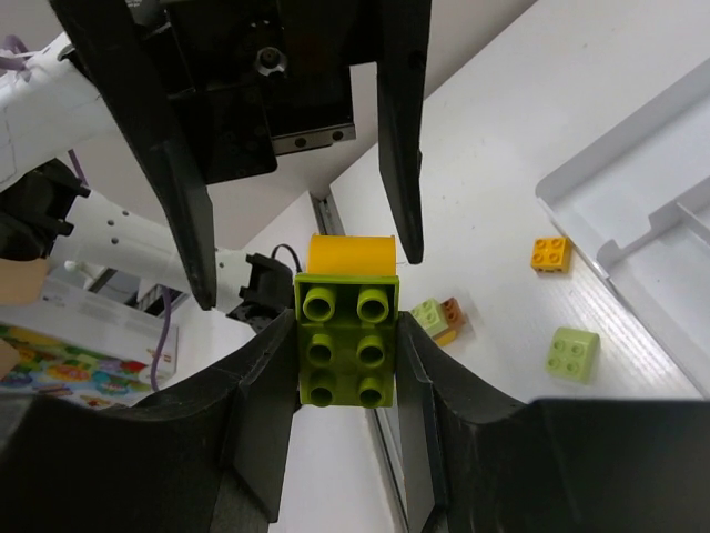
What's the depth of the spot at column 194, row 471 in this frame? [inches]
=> 2.4
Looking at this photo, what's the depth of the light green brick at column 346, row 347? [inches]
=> 5.4
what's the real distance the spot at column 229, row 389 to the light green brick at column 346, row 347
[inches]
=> 2.4
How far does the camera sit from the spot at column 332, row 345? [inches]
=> 5.3
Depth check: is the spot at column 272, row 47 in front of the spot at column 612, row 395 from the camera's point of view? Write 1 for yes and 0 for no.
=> 1
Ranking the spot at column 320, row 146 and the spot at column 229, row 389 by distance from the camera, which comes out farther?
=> spot at column 320, row 146
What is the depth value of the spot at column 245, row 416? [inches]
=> 3.1
